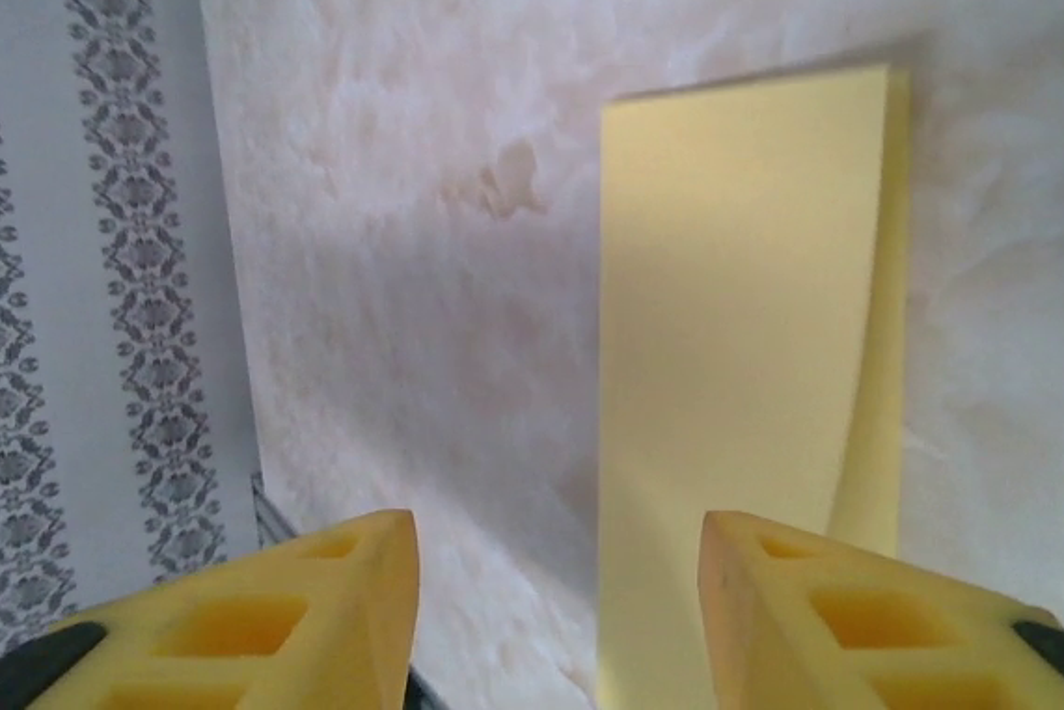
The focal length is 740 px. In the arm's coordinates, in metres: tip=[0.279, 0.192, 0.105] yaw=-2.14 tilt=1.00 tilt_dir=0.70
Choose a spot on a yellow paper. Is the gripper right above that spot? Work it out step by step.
Yellow paper: pixel (755, 220)
Where the gripper would land: (953, 393)
Offset right in the image ≈ -0.052 m
Offset up in the image ≈ 0.029 m
Image right, in the arm's axes = (cos(yaw), sin(yaw)) = (cos(-2.14), sin(-2.14)) = (-0.539, -0.842)
Image up, in the arm's axes = (-sin(yaw), cos(yaw)) = (0.842, -0.539)
Move = offset right · image right + offset up · image up = -0.052 · (-0.539, -0.842) + 0.029 · (0.842, -0.539) = (0.052, 0.028) m
New position = tip + move = (0.279, 0.192) + (0.052, 0.028) = (0.331, 0.220) m
Distance to move = √(0.052² + 0.028²) = 0.059 m
Lined up (within 0.02 m)? 0.059 ≥ 0.02, so no
